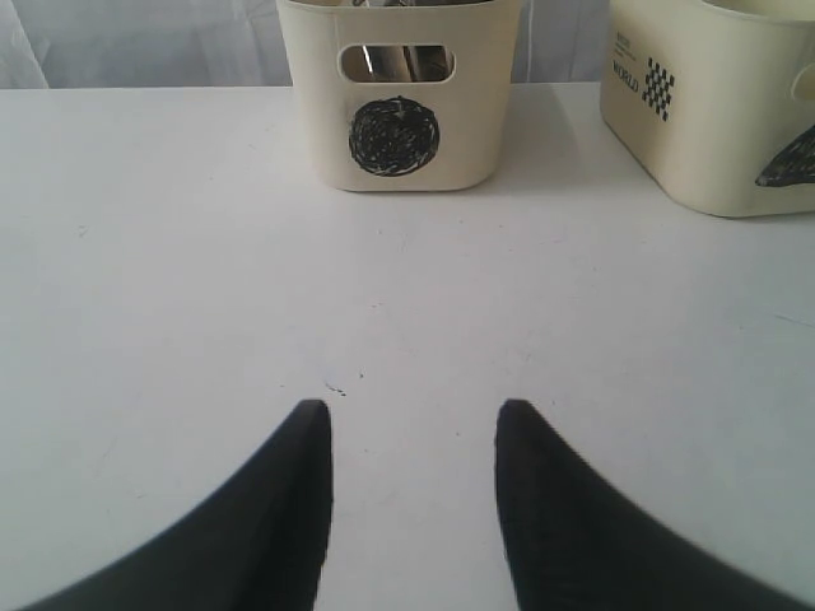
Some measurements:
fingertips to the circle bin at (x=397, y=134) along approach axis - 365 millimetres
fingertip-to-circle bin at (x=397, y=134) lateral offset - left by 8 millimetres
